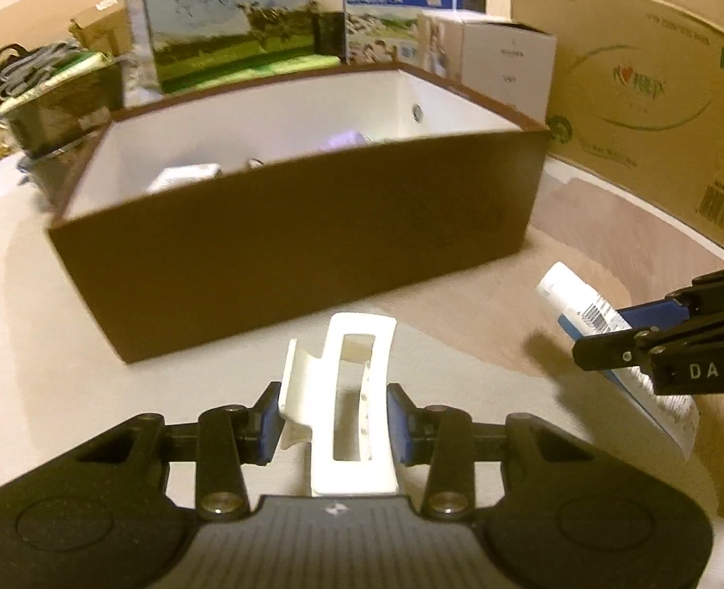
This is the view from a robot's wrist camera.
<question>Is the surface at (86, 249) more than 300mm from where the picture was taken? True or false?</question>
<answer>False</answer>
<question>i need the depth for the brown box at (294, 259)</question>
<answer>233mm</answer>
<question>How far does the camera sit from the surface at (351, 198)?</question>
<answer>220mm</answer>
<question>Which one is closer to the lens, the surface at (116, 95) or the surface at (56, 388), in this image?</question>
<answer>The surface at (56, 388)</answer>
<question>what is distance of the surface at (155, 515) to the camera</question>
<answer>50mm</answer>
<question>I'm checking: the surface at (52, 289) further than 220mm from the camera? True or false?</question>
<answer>True</answer>
